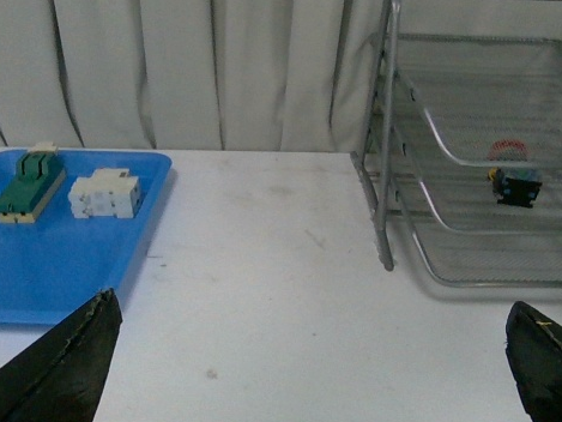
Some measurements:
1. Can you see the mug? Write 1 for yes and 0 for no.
0
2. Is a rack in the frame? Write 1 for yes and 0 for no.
1
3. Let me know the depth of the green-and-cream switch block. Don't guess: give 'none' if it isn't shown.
Approximately 57.8 cm.
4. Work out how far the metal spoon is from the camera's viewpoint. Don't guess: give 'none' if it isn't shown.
none
